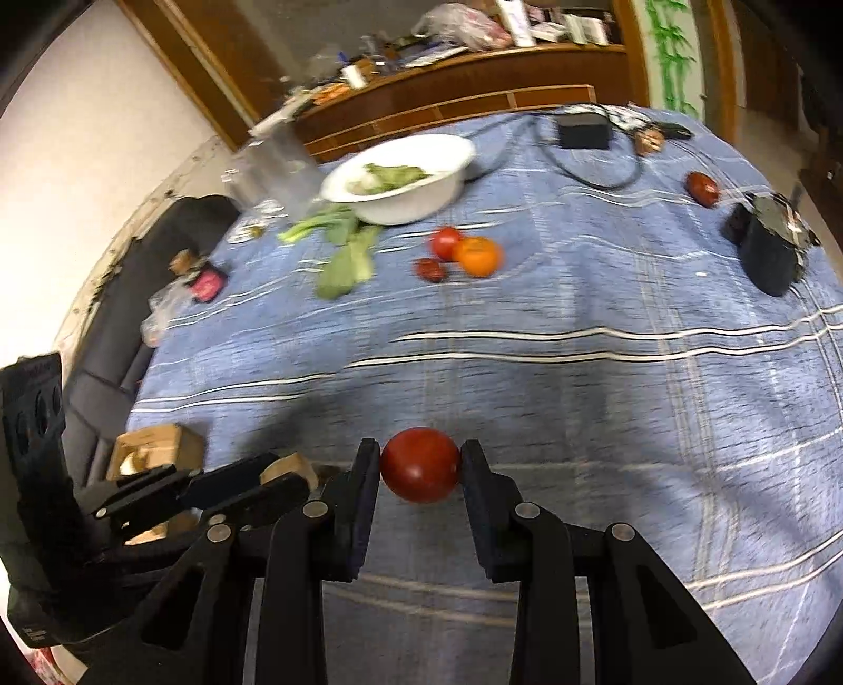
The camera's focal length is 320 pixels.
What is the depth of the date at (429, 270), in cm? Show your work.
Actual size ≈ 2.6 cm
Opposite edges: (414, 270), (447, 270)
Size in the image = 447 - 414 = 33 px
Depth = focal length × actual size / size in the image = 320 × 2.6 / 33 = 25.2 cm
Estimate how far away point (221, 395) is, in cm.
29.0
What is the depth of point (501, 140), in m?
0.336
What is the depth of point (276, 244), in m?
0.412
